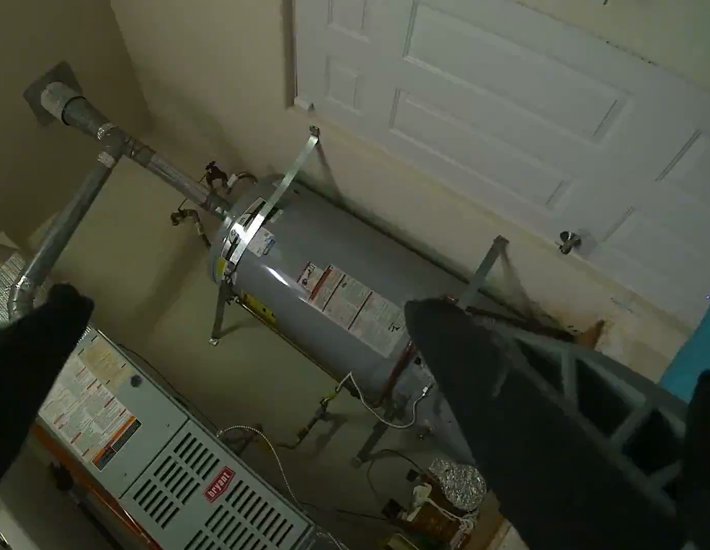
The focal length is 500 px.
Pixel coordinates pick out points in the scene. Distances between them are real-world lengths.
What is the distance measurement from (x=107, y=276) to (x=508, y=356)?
2.733m

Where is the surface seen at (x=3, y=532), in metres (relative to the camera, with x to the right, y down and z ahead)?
(-1.035, 0.840, 1.355)

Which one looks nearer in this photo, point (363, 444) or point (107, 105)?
point (363, 444)

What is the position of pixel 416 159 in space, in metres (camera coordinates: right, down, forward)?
(0.245, -0.420, 1.892)

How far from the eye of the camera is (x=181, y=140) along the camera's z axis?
2.878 meters

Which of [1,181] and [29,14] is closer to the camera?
[29,14]

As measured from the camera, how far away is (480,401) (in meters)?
0.095

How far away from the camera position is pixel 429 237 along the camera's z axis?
2.193m

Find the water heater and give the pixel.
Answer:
(339, 304)

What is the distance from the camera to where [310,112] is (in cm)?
200.5

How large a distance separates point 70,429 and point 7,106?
5.003 ft

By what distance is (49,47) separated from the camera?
196.7 centimetres

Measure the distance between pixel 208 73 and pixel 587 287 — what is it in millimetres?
1780

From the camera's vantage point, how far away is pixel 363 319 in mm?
1988

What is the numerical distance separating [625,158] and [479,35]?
0.522 meters

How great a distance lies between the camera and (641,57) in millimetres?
1116

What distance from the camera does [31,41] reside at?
6.099 ft

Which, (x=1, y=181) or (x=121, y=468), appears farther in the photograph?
(x=1, y=181)
